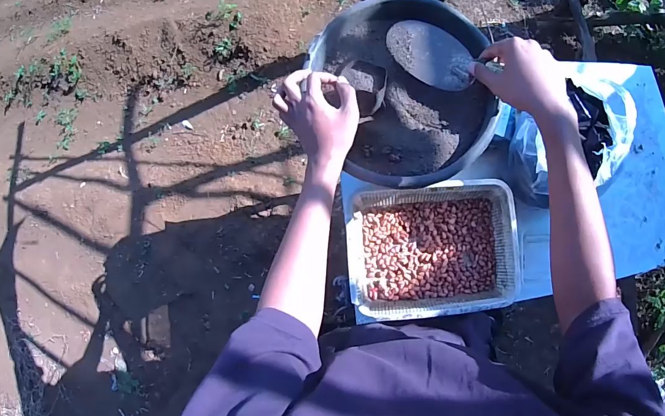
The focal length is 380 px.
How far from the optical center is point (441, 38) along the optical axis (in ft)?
1.576

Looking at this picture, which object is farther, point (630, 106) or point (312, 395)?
point (630, 106)

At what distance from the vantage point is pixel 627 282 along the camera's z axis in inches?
33.68

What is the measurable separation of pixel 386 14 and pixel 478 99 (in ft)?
0.651

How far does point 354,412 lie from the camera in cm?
27.9

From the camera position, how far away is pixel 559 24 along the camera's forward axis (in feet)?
3.988

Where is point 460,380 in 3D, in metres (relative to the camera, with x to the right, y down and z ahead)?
(0.123, 0.172, 0.331)

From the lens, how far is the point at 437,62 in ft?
1.562

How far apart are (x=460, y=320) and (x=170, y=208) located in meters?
1.032

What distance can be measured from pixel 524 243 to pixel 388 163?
30.3 centimetres

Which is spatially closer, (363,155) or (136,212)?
(363,155)

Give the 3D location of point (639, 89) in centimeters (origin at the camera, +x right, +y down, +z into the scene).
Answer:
(70.1, -27.9, 62.9)

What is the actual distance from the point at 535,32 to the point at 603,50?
1.155 ft

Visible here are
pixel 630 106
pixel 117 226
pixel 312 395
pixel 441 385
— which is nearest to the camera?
pixel 312 395

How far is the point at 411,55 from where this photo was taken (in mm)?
483

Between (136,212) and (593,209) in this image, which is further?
(136,212)

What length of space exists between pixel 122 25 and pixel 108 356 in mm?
1380

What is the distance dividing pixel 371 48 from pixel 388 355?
17.65 inches

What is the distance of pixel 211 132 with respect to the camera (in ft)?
4.672

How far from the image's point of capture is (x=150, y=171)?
4.366ft

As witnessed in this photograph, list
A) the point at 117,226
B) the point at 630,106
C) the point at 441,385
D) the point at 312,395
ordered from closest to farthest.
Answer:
the point at 312,395 → the point at 441,385 → the point at 630,106 → the point at 117,226

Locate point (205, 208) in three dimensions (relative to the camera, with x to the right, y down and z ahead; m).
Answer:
(-0.435, 0.003, 1.240)

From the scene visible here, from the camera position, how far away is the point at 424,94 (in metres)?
0.560
